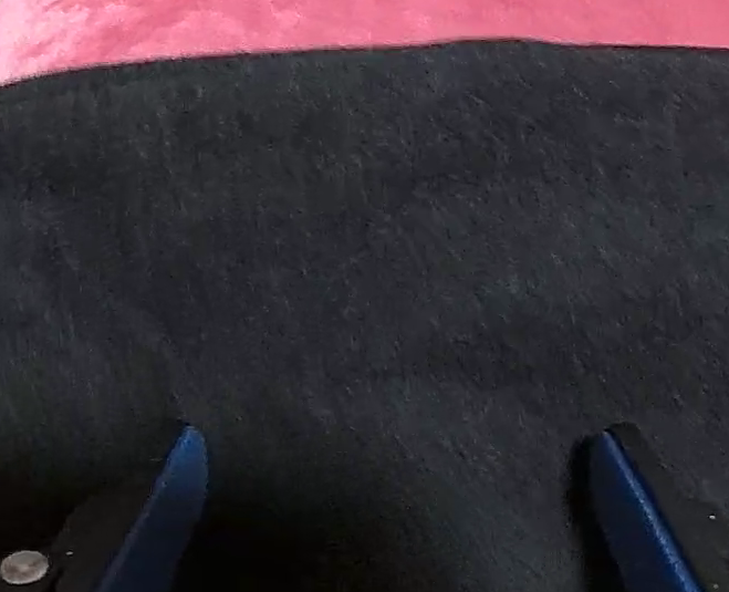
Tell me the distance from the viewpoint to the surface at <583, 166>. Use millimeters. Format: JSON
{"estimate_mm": 137}
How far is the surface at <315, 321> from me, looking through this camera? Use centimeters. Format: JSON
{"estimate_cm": 12.0}
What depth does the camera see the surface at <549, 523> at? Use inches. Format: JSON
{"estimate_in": 4.2}
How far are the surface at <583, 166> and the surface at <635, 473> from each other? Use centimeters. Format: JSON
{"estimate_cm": 7.0}
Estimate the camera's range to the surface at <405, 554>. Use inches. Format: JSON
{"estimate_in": 4.0}
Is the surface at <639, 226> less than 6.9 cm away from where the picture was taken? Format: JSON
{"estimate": false}
